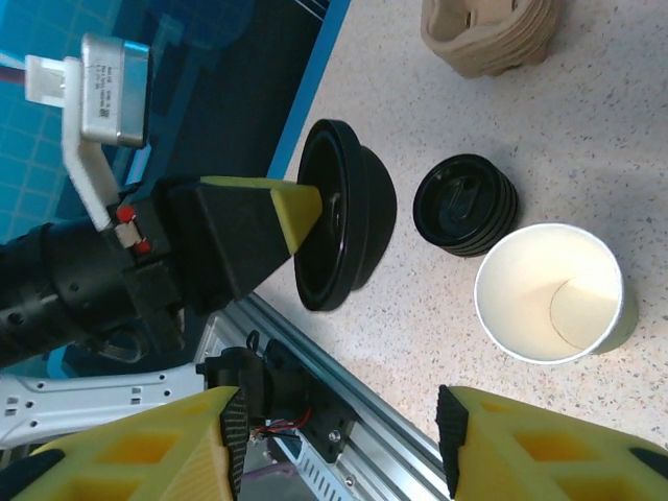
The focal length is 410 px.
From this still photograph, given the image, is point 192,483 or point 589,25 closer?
point 192,483

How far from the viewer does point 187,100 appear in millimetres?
650

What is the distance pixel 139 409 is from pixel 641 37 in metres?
0.571

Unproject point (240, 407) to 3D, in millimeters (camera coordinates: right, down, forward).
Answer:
(-21, 33, 89)

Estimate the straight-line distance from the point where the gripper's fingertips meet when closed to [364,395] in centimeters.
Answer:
40.2

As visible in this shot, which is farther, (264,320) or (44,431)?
(264,320)

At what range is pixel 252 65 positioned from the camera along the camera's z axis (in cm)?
69.3

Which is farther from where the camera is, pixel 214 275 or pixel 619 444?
pixel 214 275

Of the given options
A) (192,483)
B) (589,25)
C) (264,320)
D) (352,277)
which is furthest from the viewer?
(264,320)

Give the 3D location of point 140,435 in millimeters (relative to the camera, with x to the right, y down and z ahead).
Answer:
(-34, 31, 70)

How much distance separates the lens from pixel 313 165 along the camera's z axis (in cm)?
21.6

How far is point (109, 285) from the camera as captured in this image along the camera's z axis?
0.182 meters

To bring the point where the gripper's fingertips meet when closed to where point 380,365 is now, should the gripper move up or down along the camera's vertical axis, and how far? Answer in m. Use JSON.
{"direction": "down", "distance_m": 0.092}

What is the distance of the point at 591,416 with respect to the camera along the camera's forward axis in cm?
30.9

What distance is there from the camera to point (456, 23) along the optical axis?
0.394 metres

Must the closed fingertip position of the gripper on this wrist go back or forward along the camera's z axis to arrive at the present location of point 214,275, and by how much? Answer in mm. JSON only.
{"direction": "forward", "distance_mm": 106}

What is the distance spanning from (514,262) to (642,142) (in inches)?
6.18

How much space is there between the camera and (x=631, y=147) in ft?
1.079

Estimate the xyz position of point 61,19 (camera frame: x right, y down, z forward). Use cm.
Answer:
(-36.0, -30.9, 53.0)

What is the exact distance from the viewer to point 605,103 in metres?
0.351

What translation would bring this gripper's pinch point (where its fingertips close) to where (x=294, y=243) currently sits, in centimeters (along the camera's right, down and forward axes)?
(-2.2, -4.0, 11.0)

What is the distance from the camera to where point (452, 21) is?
391mm

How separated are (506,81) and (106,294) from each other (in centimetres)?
42.4

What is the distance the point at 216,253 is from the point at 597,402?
0.993 ft

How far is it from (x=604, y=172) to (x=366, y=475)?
38.0 cm

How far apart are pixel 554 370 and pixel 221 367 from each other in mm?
324

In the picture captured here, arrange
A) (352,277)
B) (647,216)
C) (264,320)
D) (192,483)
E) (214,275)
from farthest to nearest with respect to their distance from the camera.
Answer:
1. (264,320)
2. (647,216)
3. (214,275)
4. (352,277)
5. (192,483)
